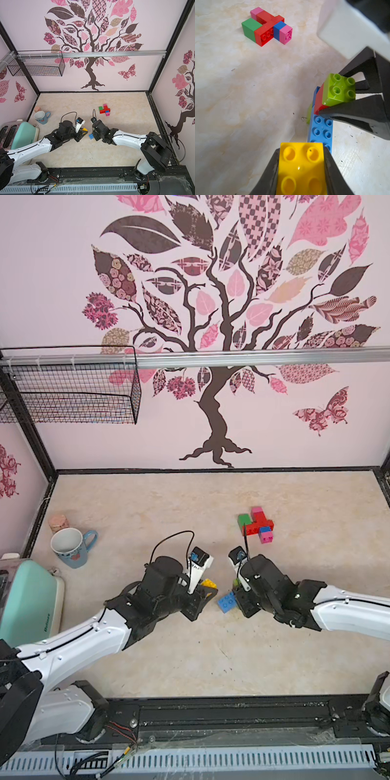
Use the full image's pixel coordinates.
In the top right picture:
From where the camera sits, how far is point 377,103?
8.0cm

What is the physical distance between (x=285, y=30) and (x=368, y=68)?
0.229 meters

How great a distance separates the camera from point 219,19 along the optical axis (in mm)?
299

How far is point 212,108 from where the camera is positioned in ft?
0.672

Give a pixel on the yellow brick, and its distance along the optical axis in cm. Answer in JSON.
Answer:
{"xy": [301, 168], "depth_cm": 7.4}

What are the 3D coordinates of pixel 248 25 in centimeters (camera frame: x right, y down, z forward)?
(-10.3, -15.9, 26.0)

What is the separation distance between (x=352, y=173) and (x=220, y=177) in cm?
21.2

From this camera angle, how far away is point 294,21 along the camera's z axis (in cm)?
34.2

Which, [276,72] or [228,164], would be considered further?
[276,72]

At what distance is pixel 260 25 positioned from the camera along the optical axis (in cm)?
26.5

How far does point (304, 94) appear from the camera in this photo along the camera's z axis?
0.790 feet

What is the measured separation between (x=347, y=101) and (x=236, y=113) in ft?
0.617

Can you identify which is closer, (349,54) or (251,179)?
(349,54)

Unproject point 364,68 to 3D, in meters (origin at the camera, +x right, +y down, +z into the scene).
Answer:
(0.078, -0.029, 0.111)

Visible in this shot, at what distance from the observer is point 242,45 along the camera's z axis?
0.897ft

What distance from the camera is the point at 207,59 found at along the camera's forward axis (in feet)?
0.803

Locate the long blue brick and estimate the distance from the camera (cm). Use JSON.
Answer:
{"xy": [321, 129], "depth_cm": 15.3}

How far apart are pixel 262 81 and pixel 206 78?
0.108m

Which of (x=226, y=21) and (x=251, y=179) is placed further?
(x=226, y=21)
